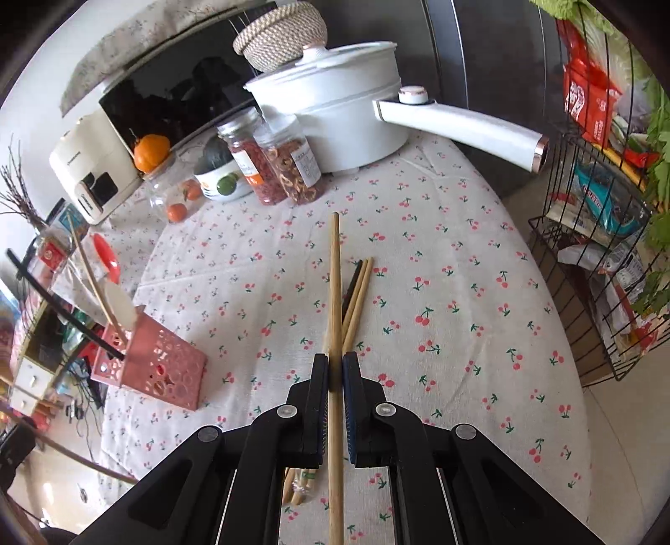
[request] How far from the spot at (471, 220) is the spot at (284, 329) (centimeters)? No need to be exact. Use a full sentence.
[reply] The actual distance between the spot at (284, 329) and the spot at (471, 220) is close to 23 centimeters.
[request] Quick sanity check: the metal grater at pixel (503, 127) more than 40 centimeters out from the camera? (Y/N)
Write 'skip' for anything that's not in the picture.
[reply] skip
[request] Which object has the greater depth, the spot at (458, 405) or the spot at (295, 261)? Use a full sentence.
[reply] Between the spot at (458, 405) and the spot at (295, 261), the greater distance from the camera belongs to the spot at (295, 261).
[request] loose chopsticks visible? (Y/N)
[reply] Y
